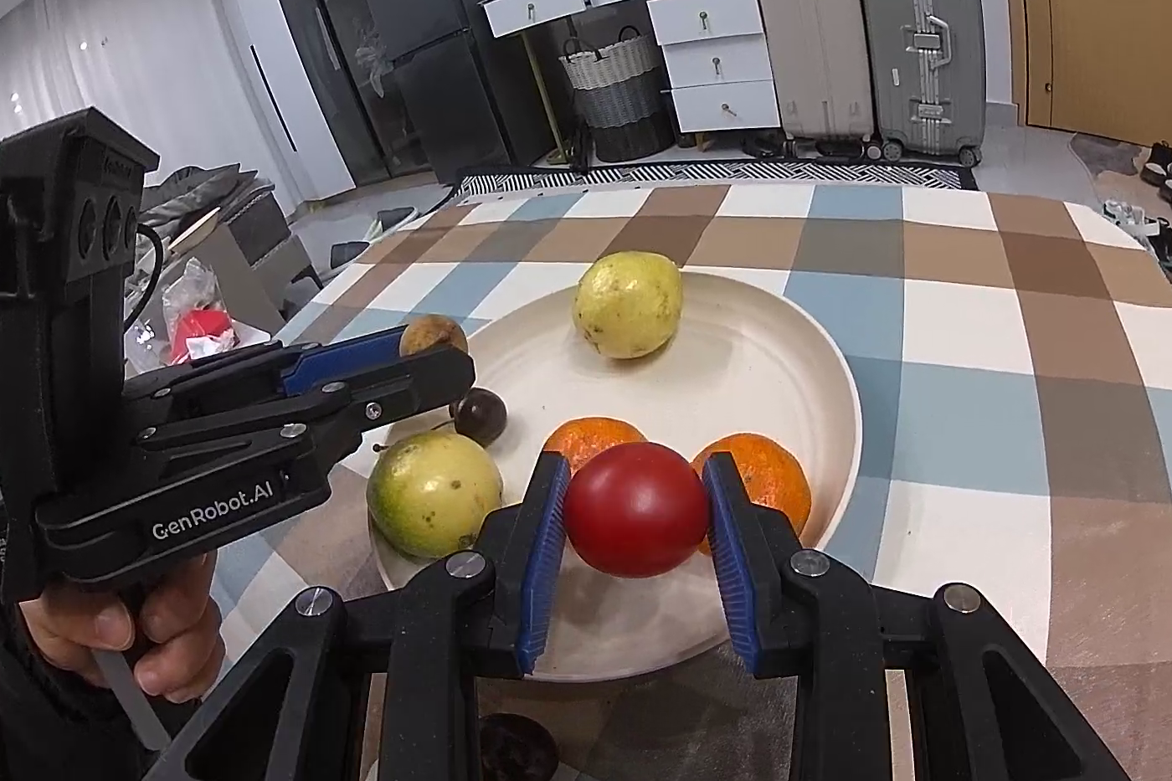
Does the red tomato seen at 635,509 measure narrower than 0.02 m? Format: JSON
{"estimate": false}
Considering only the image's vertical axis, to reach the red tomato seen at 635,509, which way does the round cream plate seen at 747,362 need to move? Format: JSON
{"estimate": "down"}
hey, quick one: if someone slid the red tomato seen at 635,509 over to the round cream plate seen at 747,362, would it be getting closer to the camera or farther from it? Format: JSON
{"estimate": "farther"}
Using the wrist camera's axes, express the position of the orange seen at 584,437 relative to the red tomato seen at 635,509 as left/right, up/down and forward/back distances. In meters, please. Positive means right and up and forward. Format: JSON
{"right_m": -0.018, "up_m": 0.001, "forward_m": 0.078}
